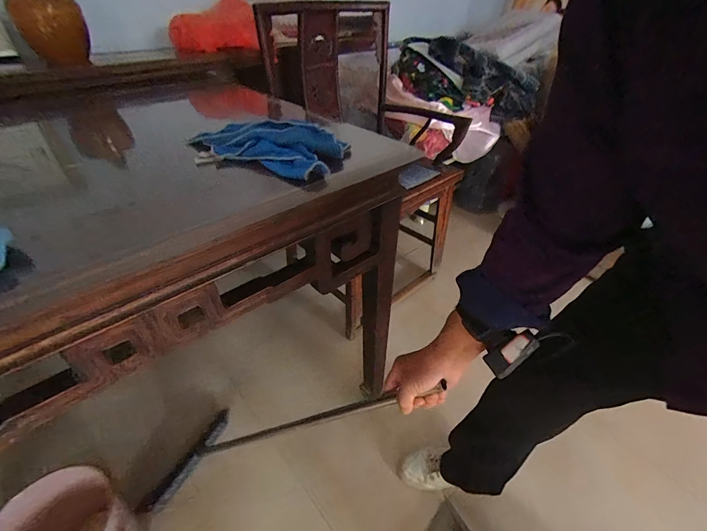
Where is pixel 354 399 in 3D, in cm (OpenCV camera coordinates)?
(0.3, 47.9, 119.5)

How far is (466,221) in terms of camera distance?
189.7 centimetres

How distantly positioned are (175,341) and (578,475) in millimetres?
1106

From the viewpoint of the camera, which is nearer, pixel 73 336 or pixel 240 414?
pixel 73 336

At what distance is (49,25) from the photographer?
2.921 feet

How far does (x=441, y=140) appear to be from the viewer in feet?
4.993

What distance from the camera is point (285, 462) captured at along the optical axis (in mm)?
986

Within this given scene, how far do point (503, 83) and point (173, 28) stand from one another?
126.8cm

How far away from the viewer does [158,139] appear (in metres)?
1.179

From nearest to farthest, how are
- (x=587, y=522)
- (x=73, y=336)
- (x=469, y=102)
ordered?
(x=73, y=336) < (x=587, y=522) < (x=469, y=102)

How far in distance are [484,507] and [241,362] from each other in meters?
0.873

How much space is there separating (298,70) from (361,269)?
92.6cm

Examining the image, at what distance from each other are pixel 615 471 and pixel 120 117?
177.1 cm

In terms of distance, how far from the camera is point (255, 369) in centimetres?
119.2

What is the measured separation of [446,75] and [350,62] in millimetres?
684

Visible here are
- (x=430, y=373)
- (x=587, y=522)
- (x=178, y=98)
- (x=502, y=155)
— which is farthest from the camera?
(x=502, y=155)

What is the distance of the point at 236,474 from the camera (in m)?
0.955

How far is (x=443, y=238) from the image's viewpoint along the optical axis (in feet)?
4.815

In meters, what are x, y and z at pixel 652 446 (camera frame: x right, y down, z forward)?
(0.807, 0.488, 0.900)

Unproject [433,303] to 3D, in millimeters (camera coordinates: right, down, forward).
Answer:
(356, 167, 1482)

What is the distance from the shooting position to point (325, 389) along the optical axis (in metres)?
1.208

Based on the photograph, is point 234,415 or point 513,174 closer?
point 234,415

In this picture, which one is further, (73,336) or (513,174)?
(513,174)
